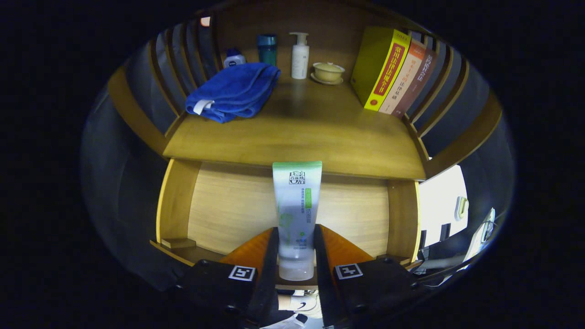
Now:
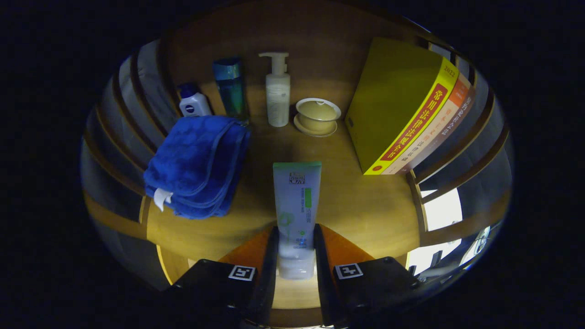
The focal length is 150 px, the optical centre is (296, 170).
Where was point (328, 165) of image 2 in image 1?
[336, 100]
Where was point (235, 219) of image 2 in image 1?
[261, 122]
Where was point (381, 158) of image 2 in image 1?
[373, 91]
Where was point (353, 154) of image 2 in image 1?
[356, 98]
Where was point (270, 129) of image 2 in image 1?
[292, 79]
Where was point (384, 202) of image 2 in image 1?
[382, 127]
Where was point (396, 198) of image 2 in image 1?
[394, 130]
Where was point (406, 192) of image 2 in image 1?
[403, 128]
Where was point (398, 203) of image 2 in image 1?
[396, 133]
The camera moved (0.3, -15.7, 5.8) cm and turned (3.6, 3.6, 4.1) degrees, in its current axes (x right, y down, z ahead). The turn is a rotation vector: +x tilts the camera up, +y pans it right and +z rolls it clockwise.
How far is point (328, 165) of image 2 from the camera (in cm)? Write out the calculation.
In image 1: (336, 100)
Lens distortion: too large to triangulate
Estimated depth ≈ 25.2 cm
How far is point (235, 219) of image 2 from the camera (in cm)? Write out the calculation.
In image 1: (261, 122)
Lens distortion: too large to triangulate
Estimated depth ≈ 19.0 cm
